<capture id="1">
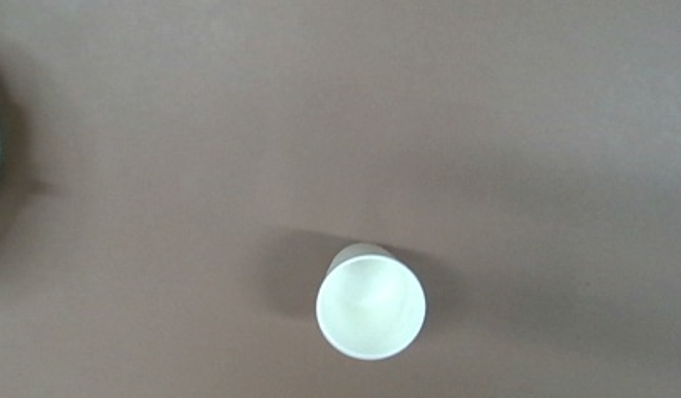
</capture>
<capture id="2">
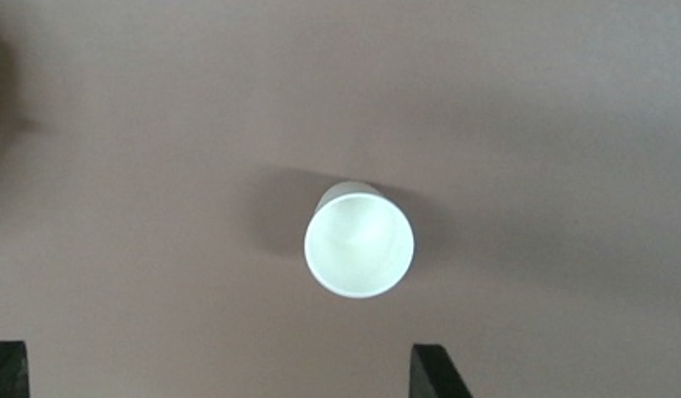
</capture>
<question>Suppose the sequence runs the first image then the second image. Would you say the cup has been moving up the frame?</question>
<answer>yes</answer>
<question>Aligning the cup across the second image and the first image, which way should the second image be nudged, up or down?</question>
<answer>down</answer>
